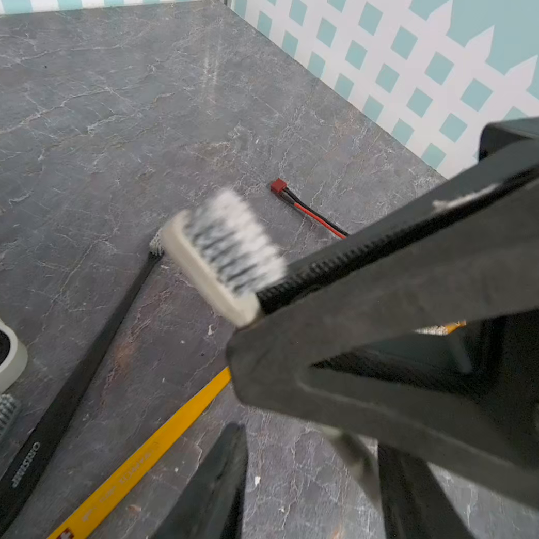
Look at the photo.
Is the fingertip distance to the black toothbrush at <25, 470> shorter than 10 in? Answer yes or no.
Yes.
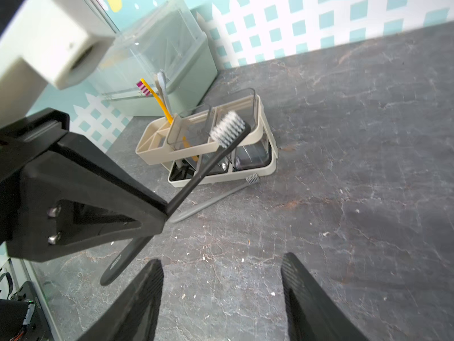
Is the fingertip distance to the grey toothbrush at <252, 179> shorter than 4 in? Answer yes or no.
No.
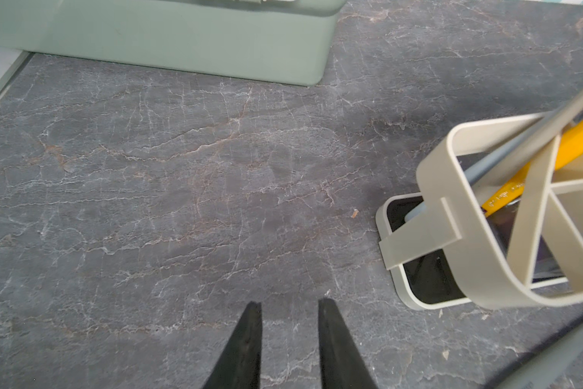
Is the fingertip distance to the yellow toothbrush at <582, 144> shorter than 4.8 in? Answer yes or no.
No.
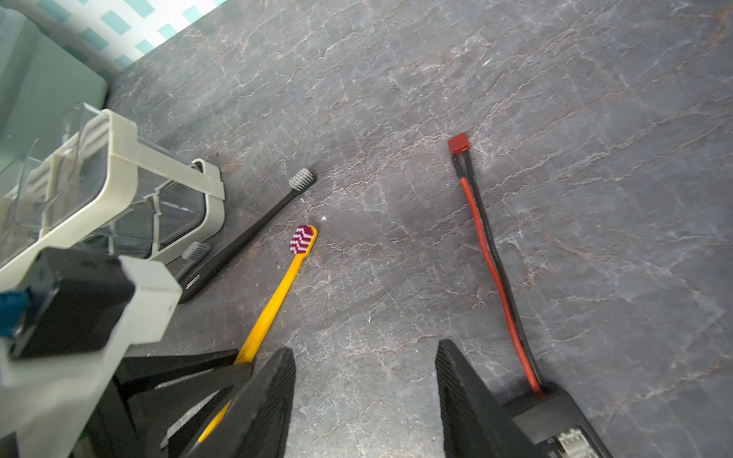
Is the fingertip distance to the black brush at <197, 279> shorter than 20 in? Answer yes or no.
Yes.
